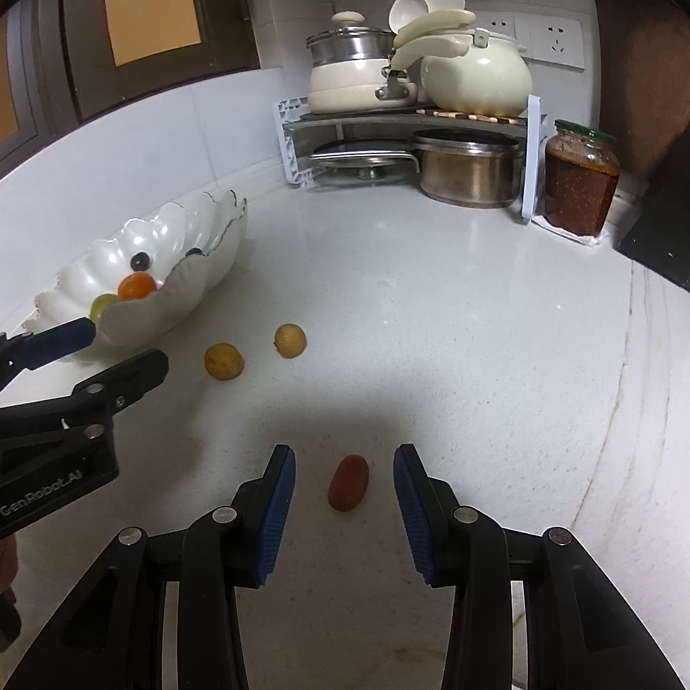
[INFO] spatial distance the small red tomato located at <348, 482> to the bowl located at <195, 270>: 19.1 cm
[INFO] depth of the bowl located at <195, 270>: 22.8 cm
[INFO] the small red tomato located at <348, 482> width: 1.8 cm
